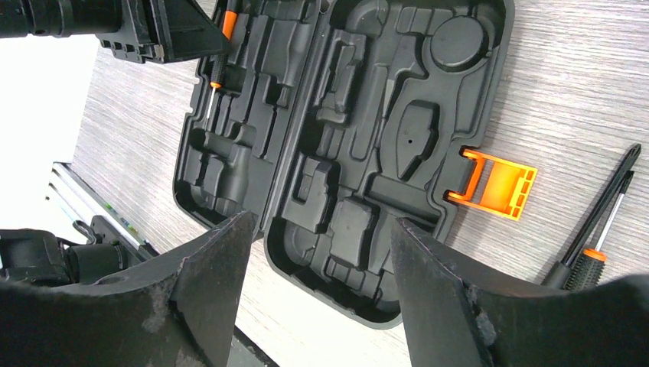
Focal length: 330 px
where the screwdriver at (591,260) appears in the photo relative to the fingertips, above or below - below
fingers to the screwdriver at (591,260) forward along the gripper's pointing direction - 0.6 centimeters
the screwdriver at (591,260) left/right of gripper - right
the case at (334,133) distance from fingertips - 15.5 centimeters
